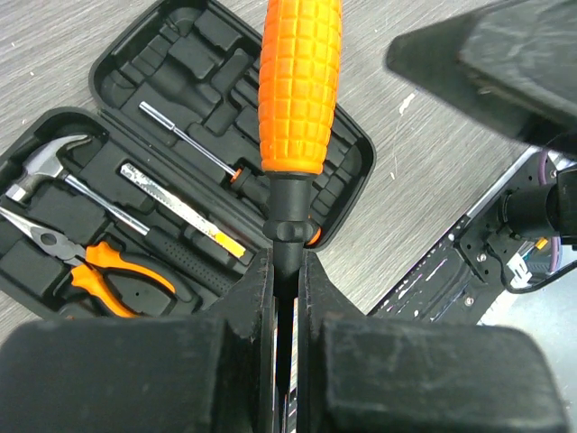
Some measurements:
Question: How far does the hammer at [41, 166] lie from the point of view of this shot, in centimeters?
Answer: The depth is 27.5cm.

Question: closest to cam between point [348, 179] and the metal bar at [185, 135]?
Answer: The metal bar at [185, 135], by the look of it.

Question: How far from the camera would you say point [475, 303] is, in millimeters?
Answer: Depth: 428mm.

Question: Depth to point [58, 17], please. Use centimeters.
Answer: Approximately 30.9cm.

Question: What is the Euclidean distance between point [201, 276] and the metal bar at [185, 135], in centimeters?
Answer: Around 12.5cm.

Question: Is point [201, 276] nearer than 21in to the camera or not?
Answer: yes

